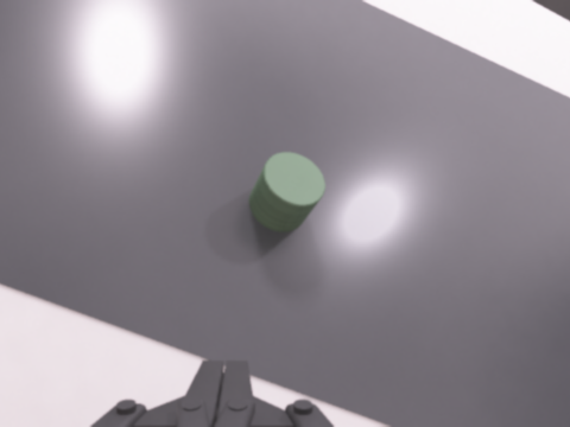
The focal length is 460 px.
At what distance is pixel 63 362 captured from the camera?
16.6cm

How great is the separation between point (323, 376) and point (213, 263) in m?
0.069

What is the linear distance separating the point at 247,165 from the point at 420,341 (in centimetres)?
12.4

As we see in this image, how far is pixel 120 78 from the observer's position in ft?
0.810

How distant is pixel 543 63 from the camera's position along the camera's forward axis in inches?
17.11

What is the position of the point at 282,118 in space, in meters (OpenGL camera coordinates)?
(-0.002, 0.057, -0.275)

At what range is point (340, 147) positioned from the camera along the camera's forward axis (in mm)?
279

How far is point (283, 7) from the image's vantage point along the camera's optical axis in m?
0.338

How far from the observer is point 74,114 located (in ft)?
0.735

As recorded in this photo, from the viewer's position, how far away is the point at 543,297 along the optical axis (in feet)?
0.887

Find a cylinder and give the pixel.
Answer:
(286, 191)

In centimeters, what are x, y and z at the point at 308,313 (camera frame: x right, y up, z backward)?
(1.0, -4.6, -21.1)

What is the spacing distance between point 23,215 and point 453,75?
321 mm

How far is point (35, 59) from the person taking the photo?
9.19 inches

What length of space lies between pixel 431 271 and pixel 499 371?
58 mm

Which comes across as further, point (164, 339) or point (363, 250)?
point (363, 250)

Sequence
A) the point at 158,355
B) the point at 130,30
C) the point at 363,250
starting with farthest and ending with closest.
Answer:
the point at 130,30 > the point at 363,250 > the point at 158,355

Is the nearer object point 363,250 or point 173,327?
point 173,327
